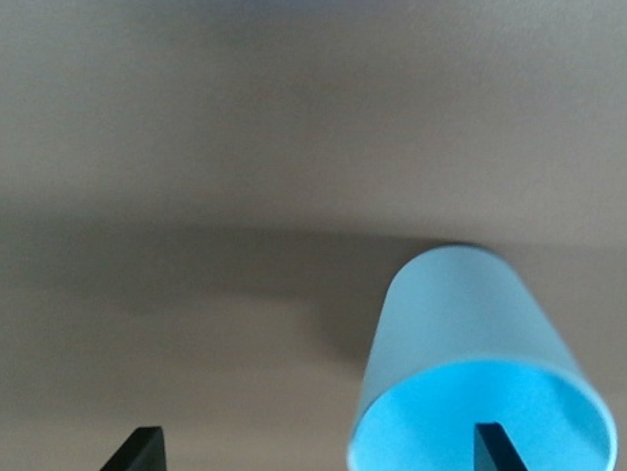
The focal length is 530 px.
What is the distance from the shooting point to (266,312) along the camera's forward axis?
9.28 inches

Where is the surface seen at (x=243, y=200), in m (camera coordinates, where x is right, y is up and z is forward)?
(-0.027, 0.014, 0.212)

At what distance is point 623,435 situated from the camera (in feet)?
0.78

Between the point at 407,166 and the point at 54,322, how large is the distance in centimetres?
18.0

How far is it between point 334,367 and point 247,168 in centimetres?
10.1

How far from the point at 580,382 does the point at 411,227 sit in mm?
85

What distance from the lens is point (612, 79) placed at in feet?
0.56

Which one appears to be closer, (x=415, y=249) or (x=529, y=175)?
(x=529, y=175)

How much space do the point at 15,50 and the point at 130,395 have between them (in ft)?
0.54

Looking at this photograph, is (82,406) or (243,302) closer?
(243,302)

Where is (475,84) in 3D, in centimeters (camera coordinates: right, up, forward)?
(5.6, 5.2, 17.9)

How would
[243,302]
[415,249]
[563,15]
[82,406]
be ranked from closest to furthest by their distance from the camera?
1. [563,15]
2. [415,249]
3. [243,302]
4. [82,406]

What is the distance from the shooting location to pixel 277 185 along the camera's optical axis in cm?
20.7

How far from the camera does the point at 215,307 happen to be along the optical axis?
0.24 metres

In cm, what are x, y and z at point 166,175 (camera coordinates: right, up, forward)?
(-5.8, 2.4, 21.2)

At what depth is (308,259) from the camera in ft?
0.72

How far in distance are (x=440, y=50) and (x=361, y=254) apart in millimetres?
84

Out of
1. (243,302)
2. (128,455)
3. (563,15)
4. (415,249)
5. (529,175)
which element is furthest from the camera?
(243,302)

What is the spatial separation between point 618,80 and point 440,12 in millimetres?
65

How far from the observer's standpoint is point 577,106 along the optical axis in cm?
17.6

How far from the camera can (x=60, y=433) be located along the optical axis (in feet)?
0.96

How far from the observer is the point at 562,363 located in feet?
0.49
